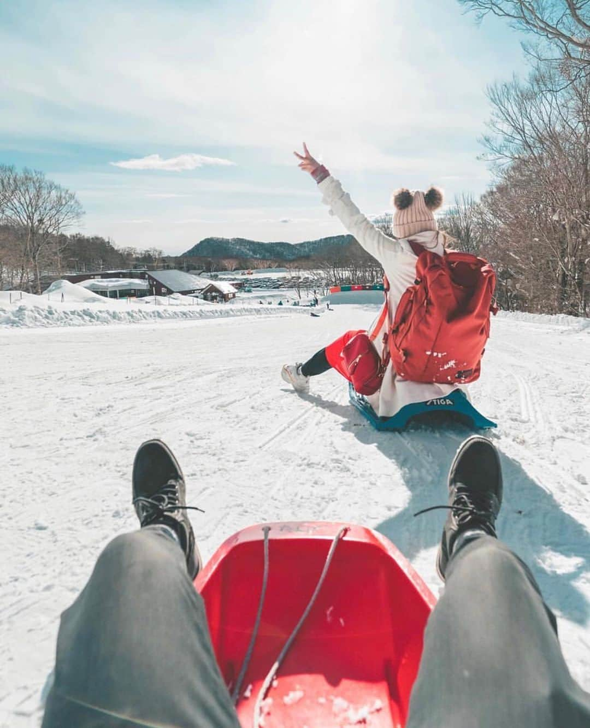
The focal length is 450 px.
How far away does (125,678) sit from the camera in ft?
2.78

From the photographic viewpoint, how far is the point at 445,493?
210 cm

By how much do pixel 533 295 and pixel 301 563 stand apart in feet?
73.5

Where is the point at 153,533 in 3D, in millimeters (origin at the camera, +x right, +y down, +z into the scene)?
(-385, 459, 1234)

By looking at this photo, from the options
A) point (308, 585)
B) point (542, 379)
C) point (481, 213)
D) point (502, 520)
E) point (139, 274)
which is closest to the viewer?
point (308, 585)

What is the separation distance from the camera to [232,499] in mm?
2045

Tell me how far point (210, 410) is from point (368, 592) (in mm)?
2251

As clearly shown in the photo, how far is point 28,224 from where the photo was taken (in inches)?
1421

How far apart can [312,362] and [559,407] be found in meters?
1.88

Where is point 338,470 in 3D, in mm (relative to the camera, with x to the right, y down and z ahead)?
(227, 548, 2344)

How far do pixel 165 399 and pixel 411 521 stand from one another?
2429 millimetres

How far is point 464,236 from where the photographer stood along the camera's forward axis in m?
34.7

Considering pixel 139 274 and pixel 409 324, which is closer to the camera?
pixel 409 324

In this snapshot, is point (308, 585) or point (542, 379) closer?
point (308, 585)

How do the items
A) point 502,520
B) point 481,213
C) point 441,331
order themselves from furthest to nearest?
point 481,213
point 441,331
point 502,520

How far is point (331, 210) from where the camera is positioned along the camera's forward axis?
2896 mm

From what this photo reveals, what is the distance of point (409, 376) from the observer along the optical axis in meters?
2.70

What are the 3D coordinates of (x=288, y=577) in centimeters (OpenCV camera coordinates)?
(-2, 64, 136)

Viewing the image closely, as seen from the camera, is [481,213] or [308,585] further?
[481,213]

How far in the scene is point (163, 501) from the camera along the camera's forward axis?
157 cm

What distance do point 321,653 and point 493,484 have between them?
837 mm

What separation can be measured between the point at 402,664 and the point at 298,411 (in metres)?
2.26

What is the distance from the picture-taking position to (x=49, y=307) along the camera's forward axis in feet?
37.4
